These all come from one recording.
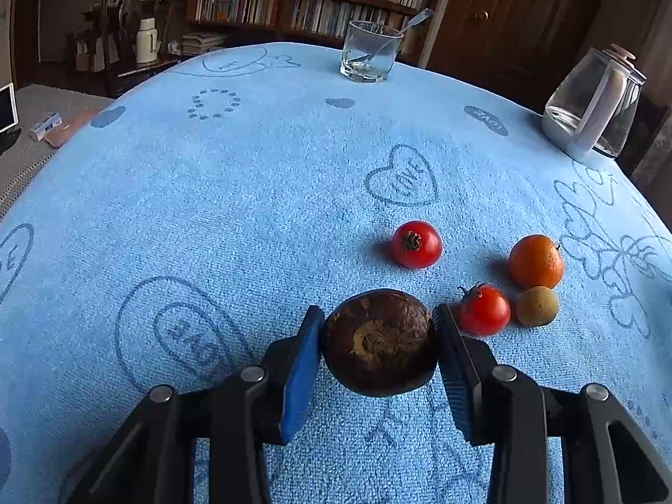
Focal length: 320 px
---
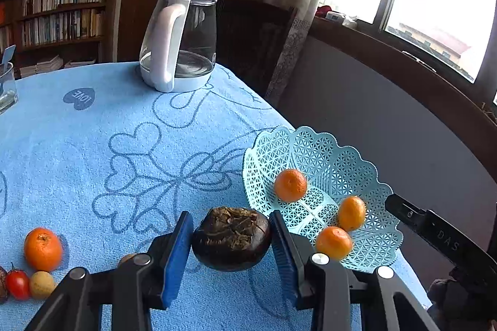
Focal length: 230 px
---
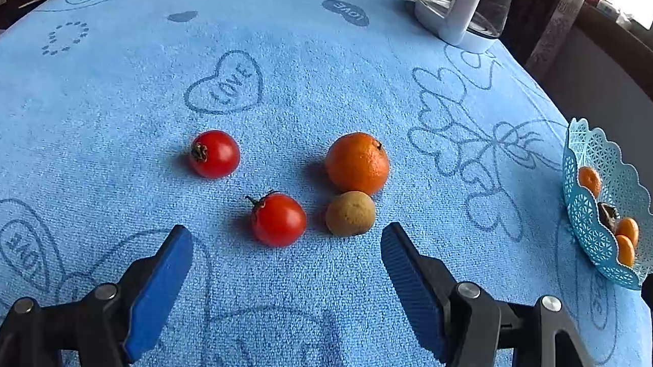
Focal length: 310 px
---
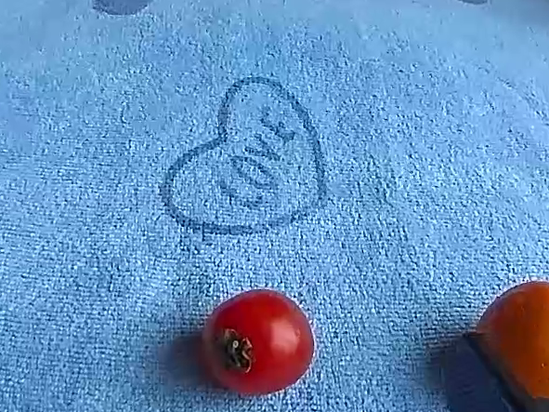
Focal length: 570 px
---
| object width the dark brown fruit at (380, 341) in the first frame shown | 38 mm |
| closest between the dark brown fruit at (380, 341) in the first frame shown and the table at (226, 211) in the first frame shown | The dark brown fruit |
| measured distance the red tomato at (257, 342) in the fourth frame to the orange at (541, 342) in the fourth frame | 76 mm |
